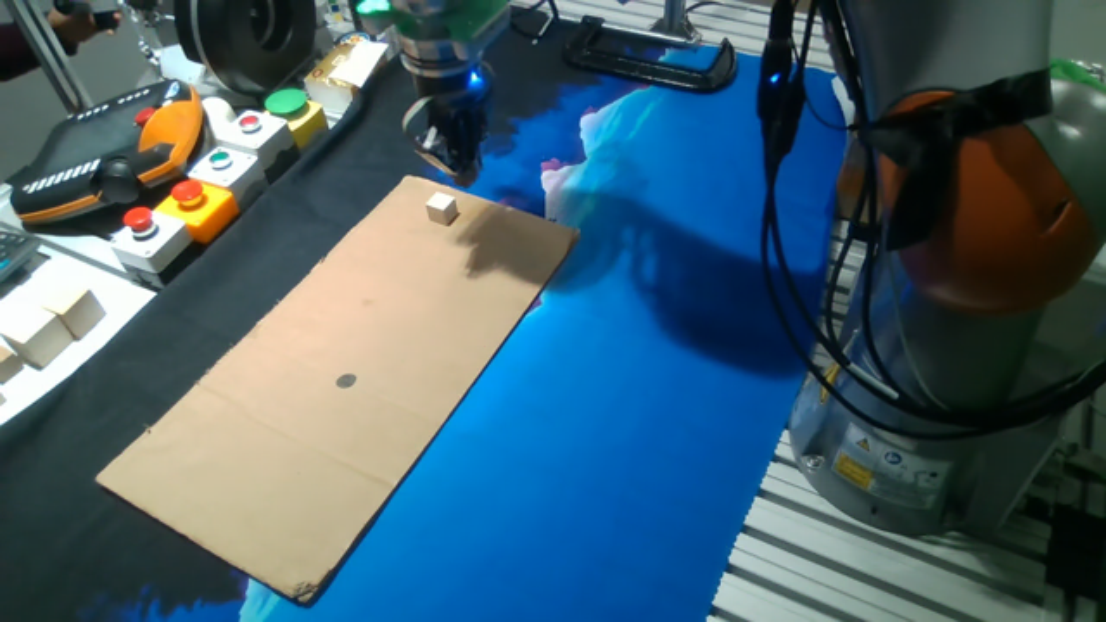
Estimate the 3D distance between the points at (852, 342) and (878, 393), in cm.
5.1
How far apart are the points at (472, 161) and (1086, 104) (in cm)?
64.5
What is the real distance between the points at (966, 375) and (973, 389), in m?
0.013
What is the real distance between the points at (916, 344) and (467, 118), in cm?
55.0
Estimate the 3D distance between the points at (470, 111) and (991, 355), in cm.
59.7
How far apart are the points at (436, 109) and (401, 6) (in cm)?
12.8
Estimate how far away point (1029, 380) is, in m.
0.660
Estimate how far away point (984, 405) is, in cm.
65.6
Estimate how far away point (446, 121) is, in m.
0.904
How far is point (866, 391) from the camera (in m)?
0.700
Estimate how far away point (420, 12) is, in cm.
79.0
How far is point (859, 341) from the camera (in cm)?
70.4
